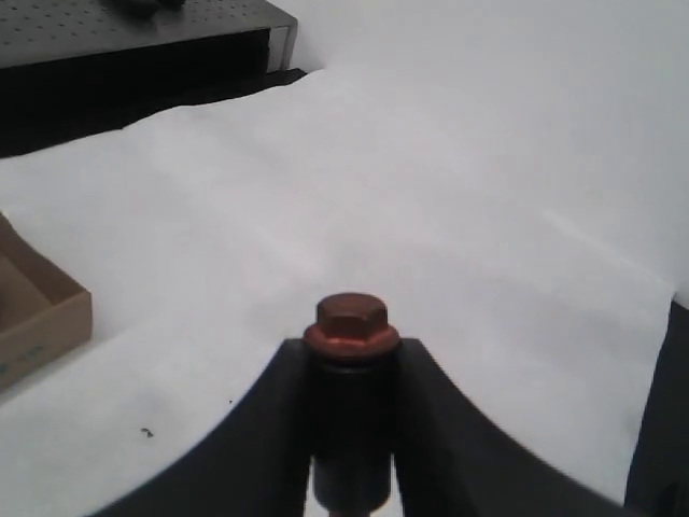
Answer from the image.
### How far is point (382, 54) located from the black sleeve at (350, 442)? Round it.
72 centimetres

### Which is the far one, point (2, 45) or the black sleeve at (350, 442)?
point (2, 45)

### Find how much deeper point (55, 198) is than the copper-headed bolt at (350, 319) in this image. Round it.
37 centimetres

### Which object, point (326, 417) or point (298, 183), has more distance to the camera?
point (298, 183)

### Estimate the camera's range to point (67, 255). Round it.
43 centimetres

